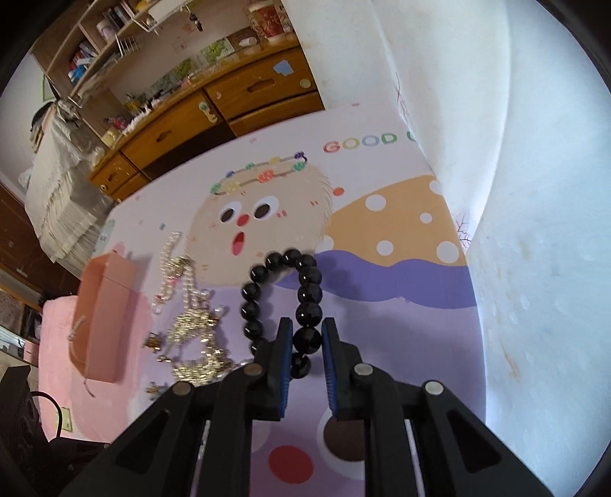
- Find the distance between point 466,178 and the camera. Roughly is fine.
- around 0.12 m
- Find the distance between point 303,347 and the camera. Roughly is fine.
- around 0.12 m
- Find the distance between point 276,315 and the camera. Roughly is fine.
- around 0.17 m
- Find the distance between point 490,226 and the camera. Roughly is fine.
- around 0.09 m
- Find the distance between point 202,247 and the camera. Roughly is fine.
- around 0.23 m
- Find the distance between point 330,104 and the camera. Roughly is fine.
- around 0.32 m
